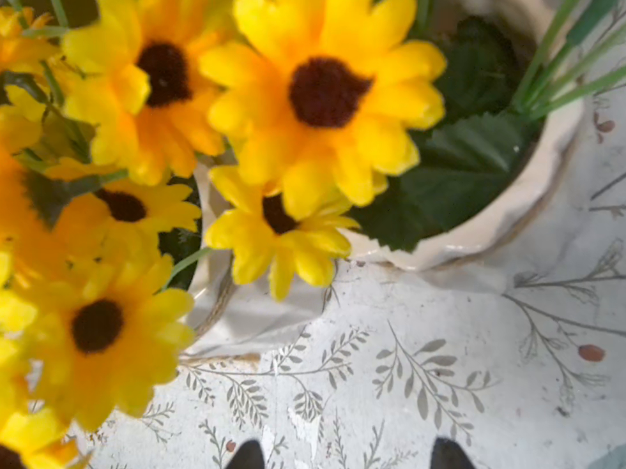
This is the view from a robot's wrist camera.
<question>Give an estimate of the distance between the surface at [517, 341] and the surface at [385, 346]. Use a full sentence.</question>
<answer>The distance of the surface at [517, 341] from the surface at [385, 346] is about 0.057 m.</answer>
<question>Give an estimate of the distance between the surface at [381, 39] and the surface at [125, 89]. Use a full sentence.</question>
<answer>The distance of the surface at [381, 39] from the surface at [125, 89] is about 0.053 m.</answer>
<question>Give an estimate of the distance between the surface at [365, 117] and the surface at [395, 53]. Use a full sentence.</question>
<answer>The distance of the surface at [365, 117] from the surface at [395, 53] is about 0.012 m.</answer>
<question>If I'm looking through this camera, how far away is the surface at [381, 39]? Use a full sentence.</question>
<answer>The z-distance from the camera to the surface at [381, 39] is 0.075 m.</answer>
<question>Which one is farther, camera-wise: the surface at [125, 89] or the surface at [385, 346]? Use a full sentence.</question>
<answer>In this photo, of the surface at [125, 89] and the surface at [385, 346], the more distant one is the surface at [385, 346].</answer>
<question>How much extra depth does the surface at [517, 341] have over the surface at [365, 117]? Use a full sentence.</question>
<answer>Compared with the surface at [365, 117], the surface at [517, 341] is farther from the lens by 0.088 m.</answer>
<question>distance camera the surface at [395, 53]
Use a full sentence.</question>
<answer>The surface at [395, 53] lies at roughly 0.076 m from the camera.</answer>
